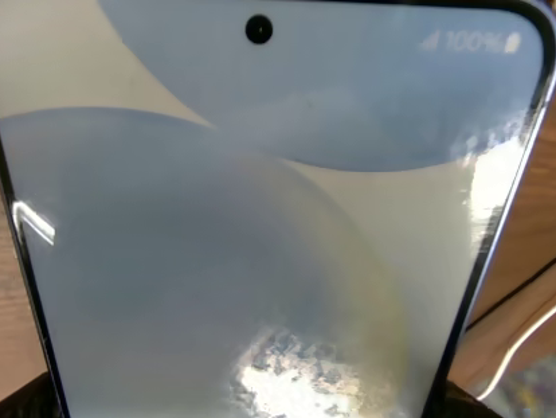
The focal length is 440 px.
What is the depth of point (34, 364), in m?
0.184
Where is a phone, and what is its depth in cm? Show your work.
Location: (261, 149)
Endpoints: (16, 241), (494, 241)
Span in the image = 494 − 16 = 478 px
Actual span ≈ 7.4 cm
Distance = focal length × actual span / span in the image = 440 × 7.4 / 478 = 6.8 cm
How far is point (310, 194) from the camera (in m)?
0.066
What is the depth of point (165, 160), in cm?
6.4
